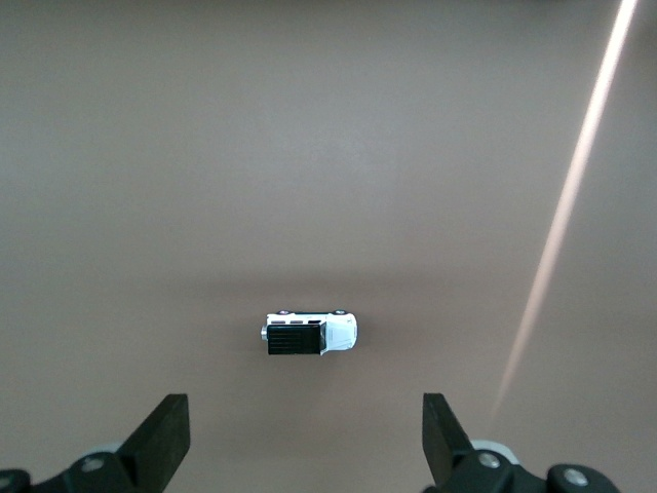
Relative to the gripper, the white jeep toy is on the left.
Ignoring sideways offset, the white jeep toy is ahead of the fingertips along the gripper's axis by 0.359 m.
